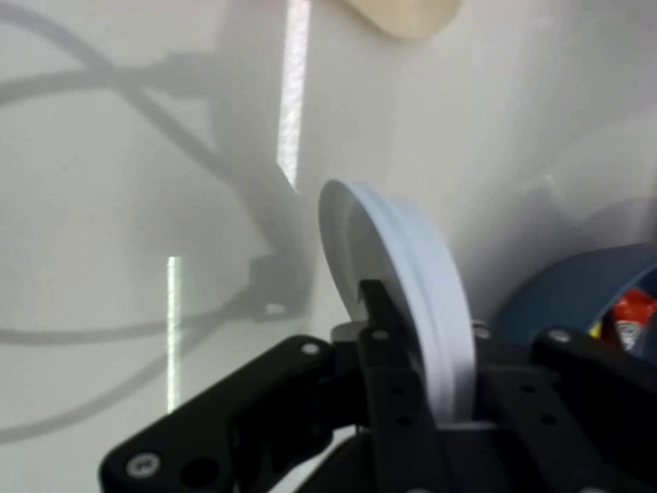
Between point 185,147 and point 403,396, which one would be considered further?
point 185,147

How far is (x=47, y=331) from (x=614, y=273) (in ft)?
0.782

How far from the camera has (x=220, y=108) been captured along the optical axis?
0.181m

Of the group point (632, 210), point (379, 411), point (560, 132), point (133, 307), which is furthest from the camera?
point (632, 210)

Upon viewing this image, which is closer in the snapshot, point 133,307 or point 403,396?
point 403,396

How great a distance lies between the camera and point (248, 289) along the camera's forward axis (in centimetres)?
20.7

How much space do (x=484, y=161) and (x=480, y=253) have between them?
46 mm

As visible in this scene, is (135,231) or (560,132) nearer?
(135,231)

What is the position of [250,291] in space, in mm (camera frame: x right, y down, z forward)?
(-33, 19, 208)

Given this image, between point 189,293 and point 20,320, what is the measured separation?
0.060m

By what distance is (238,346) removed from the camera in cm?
21.3

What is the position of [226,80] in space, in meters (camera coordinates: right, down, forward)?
(-0.037, -0.060, 0.179)

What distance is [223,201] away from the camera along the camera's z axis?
0.630 feet

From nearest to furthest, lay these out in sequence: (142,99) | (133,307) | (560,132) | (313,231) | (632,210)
1. (142,99)
2. (133,307)
3. (313,231)
4. (560,132)
5. (632,210)

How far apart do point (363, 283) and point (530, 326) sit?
11.7 centimetres

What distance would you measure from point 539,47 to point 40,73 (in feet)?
0.664

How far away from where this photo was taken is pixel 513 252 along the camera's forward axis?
262 mm

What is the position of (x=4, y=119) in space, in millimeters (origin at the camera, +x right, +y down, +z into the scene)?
(-104, -41, 156)

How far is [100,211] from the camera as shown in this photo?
175 millimetres

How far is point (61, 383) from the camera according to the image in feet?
0.616

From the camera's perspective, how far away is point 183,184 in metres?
0.184

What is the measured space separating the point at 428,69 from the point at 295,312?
11.7 cm

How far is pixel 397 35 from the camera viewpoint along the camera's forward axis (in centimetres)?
19.4
